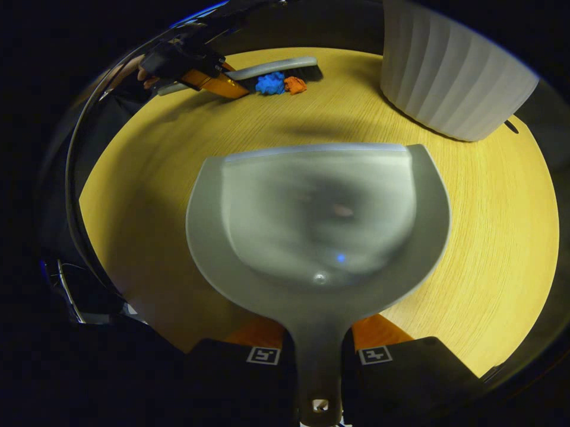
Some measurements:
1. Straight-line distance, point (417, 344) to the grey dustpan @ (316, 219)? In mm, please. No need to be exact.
117 mm
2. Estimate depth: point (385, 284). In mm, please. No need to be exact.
104 mm
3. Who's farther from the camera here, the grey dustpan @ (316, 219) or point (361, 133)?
Point (361, 133)
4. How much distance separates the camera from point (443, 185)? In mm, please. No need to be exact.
102 mm
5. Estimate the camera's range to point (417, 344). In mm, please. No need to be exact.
49 mm
